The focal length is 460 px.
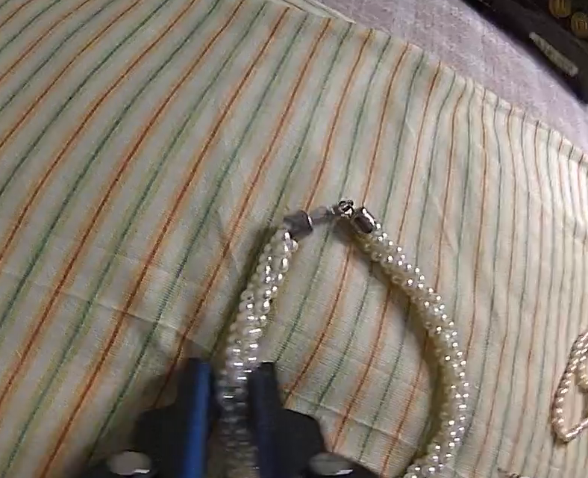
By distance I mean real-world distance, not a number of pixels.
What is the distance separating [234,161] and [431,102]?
10.2 centimetres

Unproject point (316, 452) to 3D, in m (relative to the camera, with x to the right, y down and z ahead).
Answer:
(0.005, 0.040, 0.081)

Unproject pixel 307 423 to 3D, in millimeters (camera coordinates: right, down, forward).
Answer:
(4, 38, 91)

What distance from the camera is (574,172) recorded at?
0.227 meters

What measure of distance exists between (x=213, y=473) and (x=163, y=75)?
0.413 feet

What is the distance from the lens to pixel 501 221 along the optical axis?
18.3cm

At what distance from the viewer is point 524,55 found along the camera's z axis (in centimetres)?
26.4

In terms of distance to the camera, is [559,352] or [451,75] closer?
[559,352]

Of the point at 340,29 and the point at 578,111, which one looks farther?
the point at 578,111

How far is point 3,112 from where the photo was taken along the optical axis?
12.0 centimetres

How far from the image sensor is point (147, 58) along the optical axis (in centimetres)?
14.7

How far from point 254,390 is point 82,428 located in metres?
0.045

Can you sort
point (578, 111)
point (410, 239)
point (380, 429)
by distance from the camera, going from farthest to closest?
point (578, 111) → point (410, 239) → point (380, 429)

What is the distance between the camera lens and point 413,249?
0.159m

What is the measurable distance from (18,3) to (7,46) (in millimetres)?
25

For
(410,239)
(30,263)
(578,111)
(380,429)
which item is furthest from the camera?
(578,111)

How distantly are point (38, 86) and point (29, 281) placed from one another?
67 mm

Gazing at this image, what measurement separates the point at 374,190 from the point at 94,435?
119mm

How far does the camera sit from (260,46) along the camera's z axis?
16.8 cm

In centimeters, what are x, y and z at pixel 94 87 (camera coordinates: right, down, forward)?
(-6.4, -5.1, 13.5)

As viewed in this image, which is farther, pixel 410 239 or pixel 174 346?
pixel 410 239

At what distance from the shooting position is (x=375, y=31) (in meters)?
0.194

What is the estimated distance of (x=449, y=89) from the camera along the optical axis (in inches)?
8.02
